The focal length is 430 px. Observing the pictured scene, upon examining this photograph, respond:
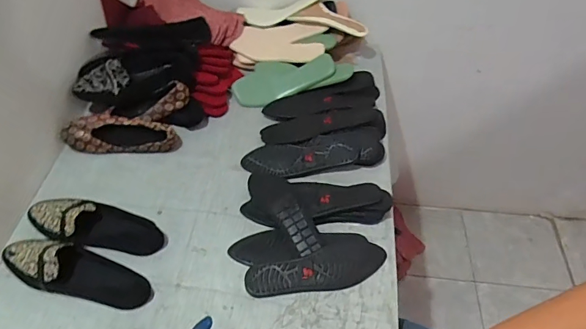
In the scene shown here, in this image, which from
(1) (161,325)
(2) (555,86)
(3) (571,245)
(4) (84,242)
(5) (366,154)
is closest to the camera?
(1) (161,325)

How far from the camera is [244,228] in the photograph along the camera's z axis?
80.8 cm

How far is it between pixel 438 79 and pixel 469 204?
2.138ft

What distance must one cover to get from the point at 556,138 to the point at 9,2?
169.6 centimetres

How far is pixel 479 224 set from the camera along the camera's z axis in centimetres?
174.5

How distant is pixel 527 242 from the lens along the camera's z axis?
1.708 m

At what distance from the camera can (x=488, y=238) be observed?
5.600ft

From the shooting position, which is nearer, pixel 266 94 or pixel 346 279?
pixel 346 279

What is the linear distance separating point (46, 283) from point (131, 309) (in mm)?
148

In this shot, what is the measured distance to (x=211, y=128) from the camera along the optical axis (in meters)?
0.963

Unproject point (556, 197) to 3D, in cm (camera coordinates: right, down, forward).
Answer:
(106.6, 13.3, 174.3)

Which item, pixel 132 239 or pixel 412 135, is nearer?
pixel 132 239

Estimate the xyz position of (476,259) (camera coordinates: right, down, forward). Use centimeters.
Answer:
(70.2, 36.4, 164.8)

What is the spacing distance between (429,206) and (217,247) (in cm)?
122.2

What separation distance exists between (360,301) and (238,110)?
51.5 cm

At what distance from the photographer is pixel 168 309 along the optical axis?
2.301ft

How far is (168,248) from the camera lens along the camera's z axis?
2.535ft

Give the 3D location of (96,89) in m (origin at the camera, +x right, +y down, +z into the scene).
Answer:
(-0.417, -0.160, 0.917)

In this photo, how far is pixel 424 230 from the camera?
1.723 metres

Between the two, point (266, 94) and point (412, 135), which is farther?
point (412, 135)

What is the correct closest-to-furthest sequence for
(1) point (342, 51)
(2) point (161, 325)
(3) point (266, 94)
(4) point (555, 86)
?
(2) point (161, 325) → (3) point (266, 94) → (1) point (342, 51) → (4) point (555, 86)

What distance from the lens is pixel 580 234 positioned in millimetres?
1727

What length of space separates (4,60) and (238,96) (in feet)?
1.529
